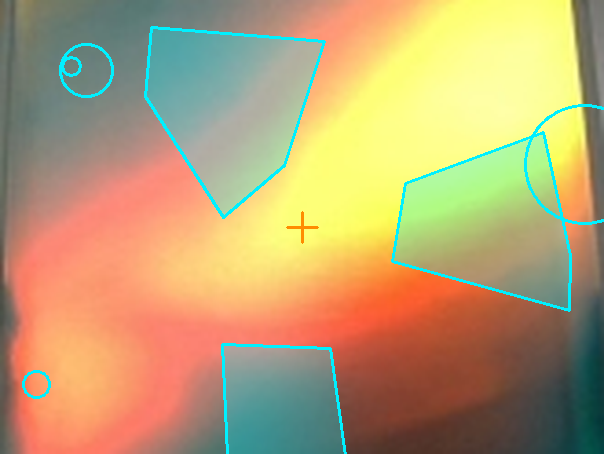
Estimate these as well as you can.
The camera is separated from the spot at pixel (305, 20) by 8.7 centimeters.
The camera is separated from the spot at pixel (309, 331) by 8.2 centimeters.
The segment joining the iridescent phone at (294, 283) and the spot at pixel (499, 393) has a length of 2.4 centimeters.
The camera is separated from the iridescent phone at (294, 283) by 8.3 centimeters.
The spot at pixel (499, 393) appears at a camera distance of 8.3 centimeters.
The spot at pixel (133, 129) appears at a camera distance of 8.3 centimeters.
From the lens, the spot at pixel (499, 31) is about 8.9 centimeters away.
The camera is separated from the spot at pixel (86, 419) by 7.8 centimeters.
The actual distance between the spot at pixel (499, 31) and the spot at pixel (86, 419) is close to 6.0 centimeters.
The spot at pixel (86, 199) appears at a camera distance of 8.1 centimeters.
